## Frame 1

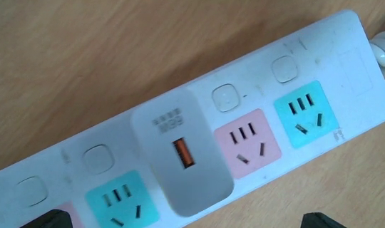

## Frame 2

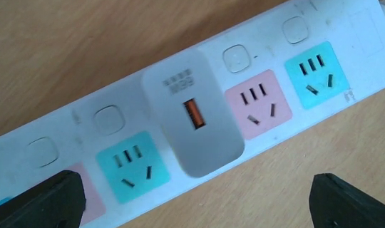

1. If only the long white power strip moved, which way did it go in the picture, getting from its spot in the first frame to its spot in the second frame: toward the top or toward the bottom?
Toward the top
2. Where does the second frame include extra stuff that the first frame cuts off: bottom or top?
Bottom
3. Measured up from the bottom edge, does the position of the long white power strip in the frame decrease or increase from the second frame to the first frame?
Decrease
